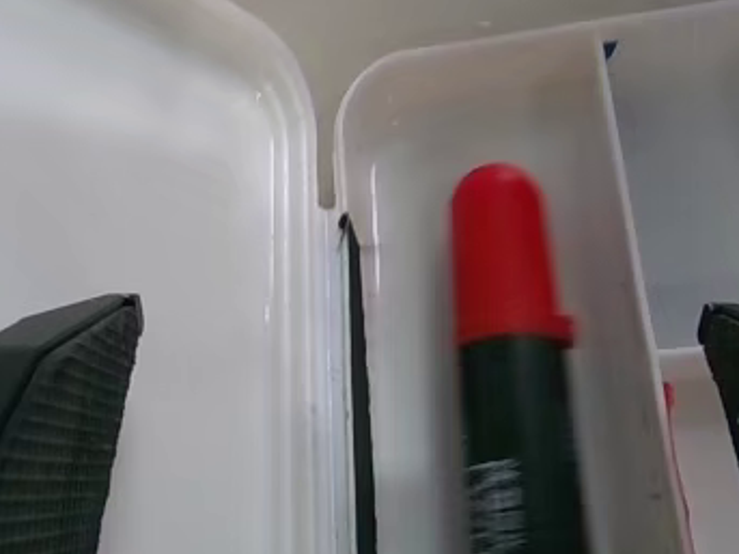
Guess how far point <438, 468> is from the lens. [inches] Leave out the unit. 5.7
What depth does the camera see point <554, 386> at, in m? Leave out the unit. 0.137
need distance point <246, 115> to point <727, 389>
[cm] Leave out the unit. 10.7
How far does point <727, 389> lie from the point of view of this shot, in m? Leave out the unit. 0.099
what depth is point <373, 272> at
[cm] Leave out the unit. 16.1
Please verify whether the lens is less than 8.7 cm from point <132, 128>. No
